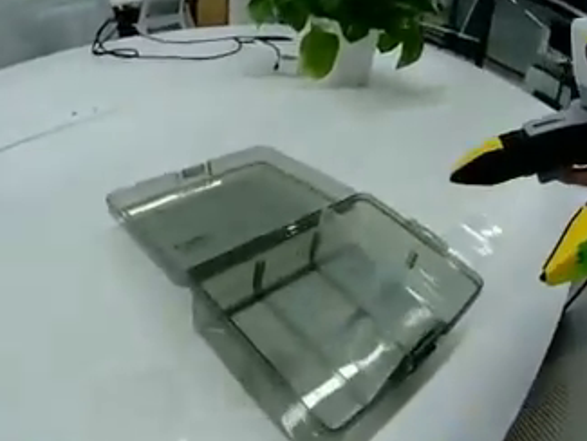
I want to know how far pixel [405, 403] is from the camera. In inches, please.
~8.1 in

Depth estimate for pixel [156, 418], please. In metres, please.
~0.170 m

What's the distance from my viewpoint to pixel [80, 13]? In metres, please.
~0.889 m

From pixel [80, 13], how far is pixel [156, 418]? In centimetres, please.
~116.0 cm

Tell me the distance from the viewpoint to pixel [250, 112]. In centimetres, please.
~51.8 cm

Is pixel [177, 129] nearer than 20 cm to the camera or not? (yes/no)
No

